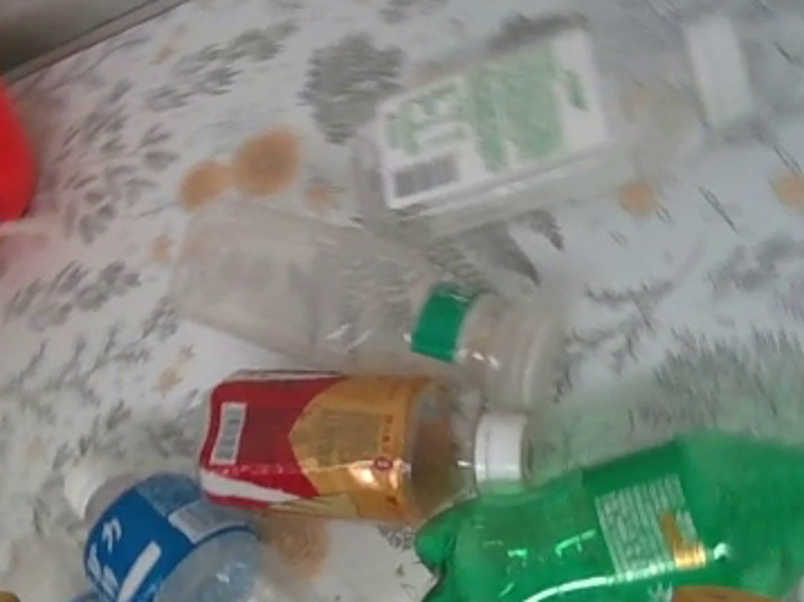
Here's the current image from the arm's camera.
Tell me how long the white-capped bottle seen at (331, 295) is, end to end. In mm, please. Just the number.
167

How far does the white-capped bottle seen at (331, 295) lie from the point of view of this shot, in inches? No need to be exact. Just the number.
14

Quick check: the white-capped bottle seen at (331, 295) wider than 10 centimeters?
no

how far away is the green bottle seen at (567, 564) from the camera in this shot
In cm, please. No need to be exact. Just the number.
28

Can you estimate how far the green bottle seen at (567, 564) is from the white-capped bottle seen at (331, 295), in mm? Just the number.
142

